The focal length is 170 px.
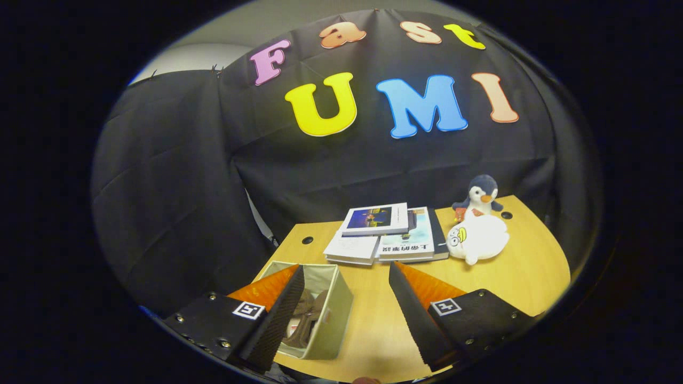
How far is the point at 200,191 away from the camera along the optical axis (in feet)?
2.190

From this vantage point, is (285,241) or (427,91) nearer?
(427,91)

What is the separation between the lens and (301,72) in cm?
60.1

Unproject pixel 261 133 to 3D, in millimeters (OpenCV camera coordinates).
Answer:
(-445, -394, 787)

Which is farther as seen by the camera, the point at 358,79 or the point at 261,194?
the point at 261,194

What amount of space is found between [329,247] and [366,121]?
0.591 metres

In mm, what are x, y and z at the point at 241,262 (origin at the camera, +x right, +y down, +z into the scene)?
(-632, 440, 860)

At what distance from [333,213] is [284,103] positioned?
27.57 inches

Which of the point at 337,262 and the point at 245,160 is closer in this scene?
the point at 337,262

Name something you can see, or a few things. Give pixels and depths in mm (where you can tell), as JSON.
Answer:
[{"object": "wooden table", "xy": [523, 277]}, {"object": "penguin plush", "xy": [482, 196], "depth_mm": 420}, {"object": "brown shoe", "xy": [305, 317], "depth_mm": 333}, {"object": "white plush toy", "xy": [477, 237], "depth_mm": 370}, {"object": "pale fabric storage box", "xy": [335, 319], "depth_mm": 283}]

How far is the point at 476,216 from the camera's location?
42.2 centimetres

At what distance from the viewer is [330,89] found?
0.626 metres

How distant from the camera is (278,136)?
30.73 inches

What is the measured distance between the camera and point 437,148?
2.159 feet

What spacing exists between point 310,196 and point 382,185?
377mm

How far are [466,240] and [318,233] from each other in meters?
0.603

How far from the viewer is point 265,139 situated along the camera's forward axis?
80.1 centimetres

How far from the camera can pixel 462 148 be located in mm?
621
